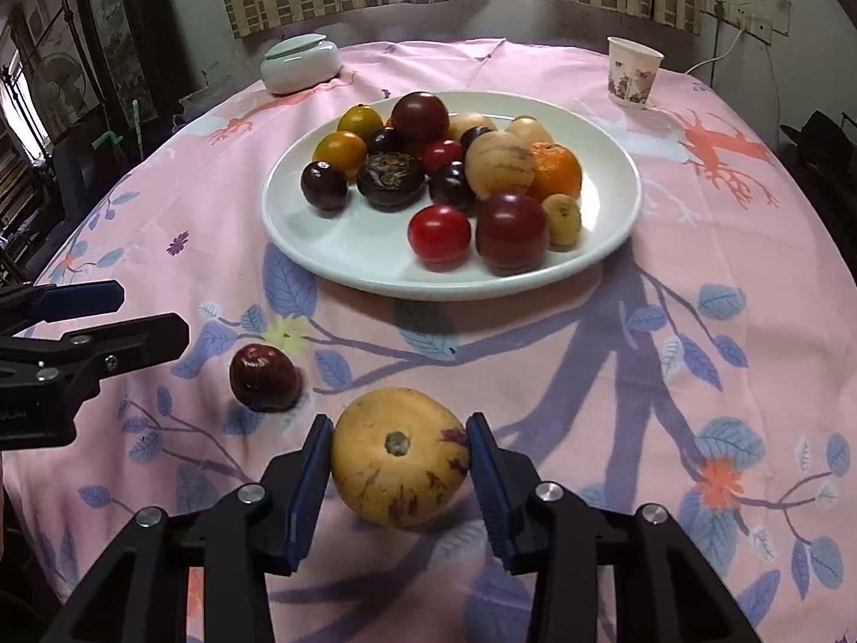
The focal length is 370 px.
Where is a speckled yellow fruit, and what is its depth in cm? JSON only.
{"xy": [398, 448], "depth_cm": 10.2}
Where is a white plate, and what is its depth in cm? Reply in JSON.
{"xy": [362, 249], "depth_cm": 21.3}
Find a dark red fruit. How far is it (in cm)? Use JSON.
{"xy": [263, 375], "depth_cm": 15.2}
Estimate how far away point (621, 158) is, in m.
0.199
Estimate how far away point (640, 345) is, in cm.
15.1
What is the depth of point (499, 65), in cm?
42.7
